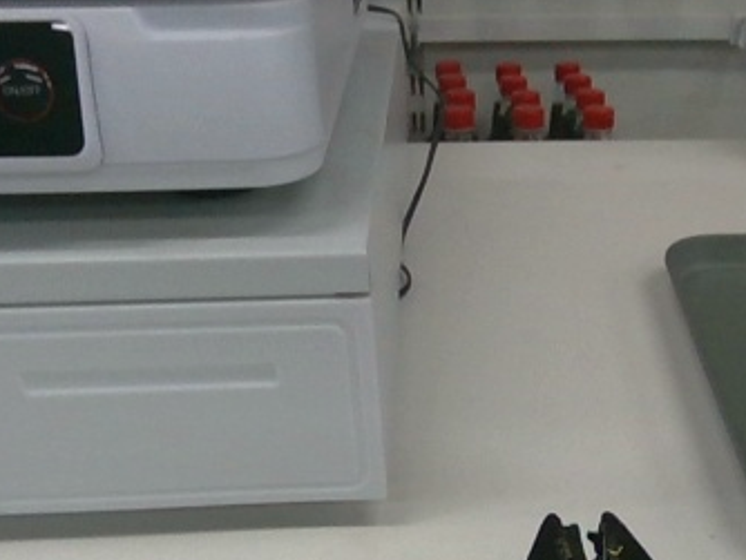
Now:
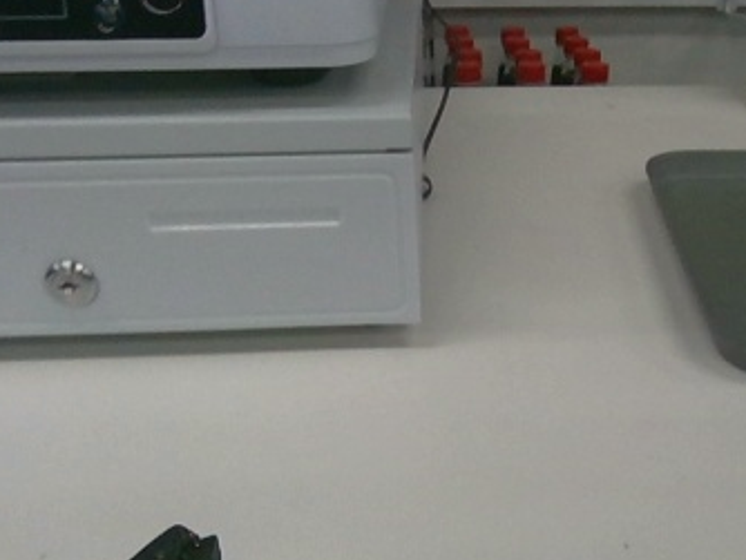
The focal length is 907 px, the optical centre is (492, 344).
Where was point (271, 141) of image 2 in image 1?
[181, 285]
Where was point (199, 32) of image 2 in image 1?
[76, 146]
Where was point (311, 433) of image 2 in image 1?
out of view
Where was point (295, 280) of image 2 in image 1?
[222, 451]
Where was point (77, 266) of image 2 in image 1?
out of view
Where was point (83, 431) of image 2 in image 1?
out of view
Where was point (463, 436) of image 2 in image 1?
out of view
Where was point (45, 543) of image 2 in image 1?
out of view
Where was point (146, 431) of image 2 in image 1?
out of view
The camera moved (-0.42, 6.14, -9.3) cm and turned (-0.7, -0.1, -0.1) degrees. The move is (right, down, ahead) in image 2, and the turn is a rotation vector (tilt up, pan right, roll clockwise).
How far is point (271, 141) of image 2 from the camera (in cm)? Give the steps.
Same point in image 1: (181, 285)
Lens distortion: small
Corrected for the turn = (181, 285) rotated by (0.7, 0.1, 0.1) degrees = (183, 273)
Disparity in y = 273 - 141 = 132 px
Pixels from centre = 273 - 344 = -71 px
Depth = (focal length · move down - pixels from centre · move ahead) / disparity = (907 · 6.14 - (-71) · (-9.3)) / 132 = (5568.98 - 660.3) / 132 = 4908.68 / 132 = 37.2 cm
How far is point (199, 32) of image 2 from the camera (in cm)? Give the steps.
Same point in image 1: (76, 146)
Lens distortion: small
Corrected for the turn = (76, 146) rotated by (0.7, 0.1, 0.1) degrees = (77, 134)
Disparity in x = 77 - 199 = -122 px
Pixels from centre = 77 - 492 = -415 px
Depth = (focal length · move right - pixels from centre · move ahead) / disparity = (907 · (-0.42) - (-415) · (-9.3)) / (-122) = (-380.94 - 3859.5) / (-122) = -4240.44 / (-122) = 34.8 cm
